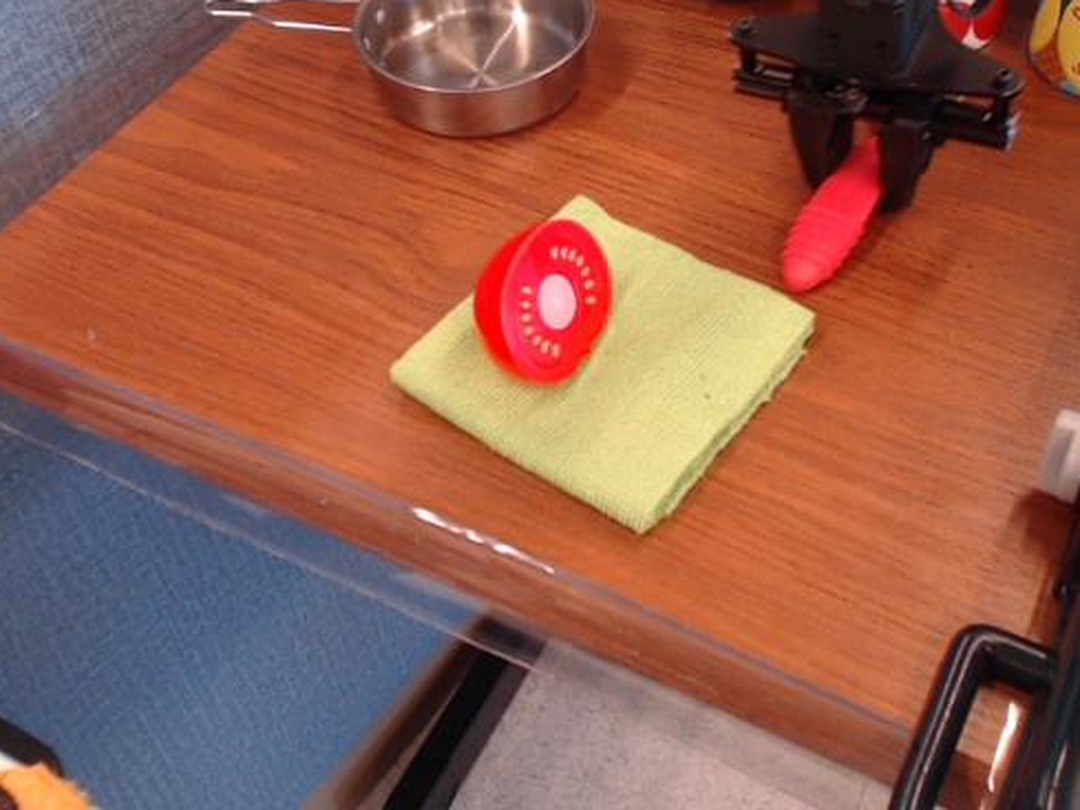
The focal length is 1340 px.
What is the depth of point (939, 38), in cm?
46.3
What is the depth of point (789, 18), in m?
0.480
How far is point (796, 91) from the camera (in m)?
0.477
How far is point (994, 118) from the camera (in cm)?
45.7
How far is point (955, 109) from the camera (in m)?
0.466
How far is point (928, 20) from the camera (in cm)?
46.7
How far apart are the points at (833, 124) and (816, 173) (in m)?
0.019
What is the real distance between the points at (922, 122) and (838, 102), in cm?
3.5
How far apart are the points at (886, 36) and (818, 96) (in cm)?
4.6
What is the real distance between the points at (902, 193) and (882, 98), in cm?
3.8
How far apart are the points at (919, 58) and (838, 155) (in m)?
0.062
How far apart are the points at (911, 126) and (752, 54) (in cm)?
6.5
